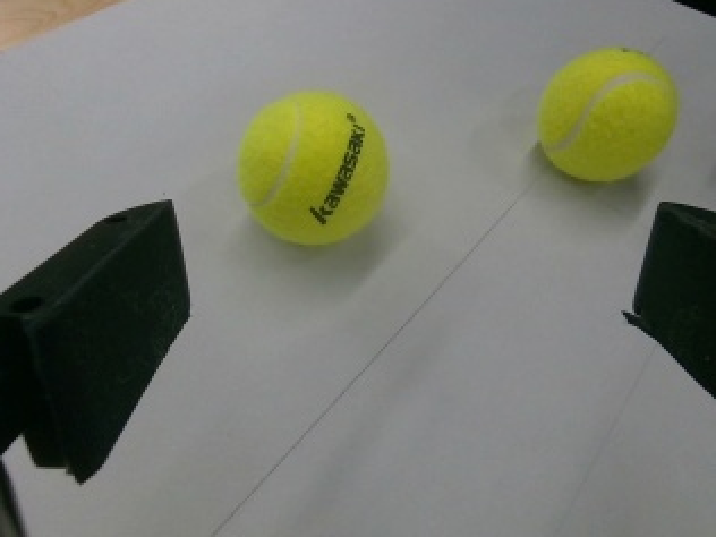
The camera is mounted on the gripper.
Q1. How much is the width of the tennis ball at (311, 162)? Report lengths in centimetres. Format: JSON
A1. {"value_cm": 6.0}

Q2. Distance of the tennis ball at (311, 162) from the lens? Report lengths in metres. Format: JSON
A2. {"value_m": 0.188}

